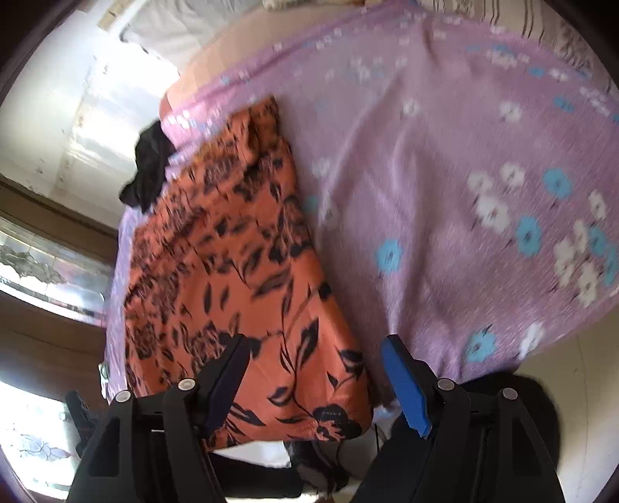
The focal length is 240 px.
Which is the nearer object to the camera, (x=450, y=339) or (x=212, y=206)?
(x=450, y=339)

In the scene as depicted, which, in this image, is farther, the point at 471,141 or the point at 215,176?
the point at 215,176

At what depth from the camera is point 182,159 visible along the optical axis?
1.732 feet

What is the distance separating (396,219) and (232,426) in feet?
0.746

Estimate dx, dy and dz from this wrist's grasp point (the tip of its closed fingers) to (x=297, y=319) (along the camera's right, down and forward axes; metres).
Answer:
(-0.012, -0.005, 0.026)

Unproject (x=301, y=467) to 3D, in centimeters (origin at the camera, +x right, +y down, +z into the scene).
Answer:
(-3.1, 49.2, 44.9)

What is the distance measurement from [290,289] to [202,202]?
22.6cm

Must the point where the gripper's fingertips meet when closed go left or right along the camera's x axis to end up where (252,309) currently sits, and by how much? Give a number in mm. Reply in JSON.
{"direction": "left", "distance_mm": 51}

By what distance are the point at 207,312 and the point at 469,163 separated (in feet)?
0.877

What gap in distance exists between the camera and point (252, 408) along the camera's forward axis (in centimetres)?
17.1

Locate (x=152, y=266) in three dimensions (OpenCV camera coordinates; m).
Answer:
(-0.296, -0.010, 0.365)

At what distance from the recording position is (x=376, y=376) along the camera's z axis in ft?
0.428

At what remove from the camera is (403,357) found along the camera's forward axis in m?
0.089

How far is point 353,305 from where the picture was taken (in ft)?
0.496

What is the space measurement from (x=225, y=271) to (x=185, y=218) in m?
0.165

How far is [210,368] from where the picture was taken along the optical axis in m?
0.081

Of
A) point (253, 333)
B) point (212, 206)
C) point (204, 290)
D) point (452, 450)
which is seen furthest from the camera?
point (212, 206)

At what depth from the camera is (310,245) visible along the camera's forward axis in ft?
0.552

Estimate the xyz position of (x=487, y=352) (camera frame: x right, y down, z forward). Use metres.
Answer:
(0.096, 0.045, 0.101)

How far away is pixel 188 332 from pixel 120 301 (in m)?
0.509

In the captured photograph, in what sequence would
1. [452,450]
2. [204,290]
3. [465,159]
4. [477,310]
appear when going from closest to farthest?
[452,450] → [477,310] → [465,159] → [204,290]

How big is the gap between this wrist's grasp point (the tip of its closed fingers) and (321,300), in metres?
0.024

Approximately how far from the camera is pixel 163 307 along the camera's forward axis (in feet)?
0.951

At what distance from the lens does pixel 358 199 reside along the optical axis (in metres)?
0.175

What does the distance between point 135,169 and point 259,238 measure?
3.814 feet

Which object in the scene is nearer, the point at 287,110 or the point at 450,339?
the point at 450,339

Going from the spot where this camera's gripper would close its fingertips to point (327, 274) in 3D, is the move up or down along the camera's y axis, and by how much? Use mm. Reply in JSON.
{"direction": "up", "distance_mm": 34}
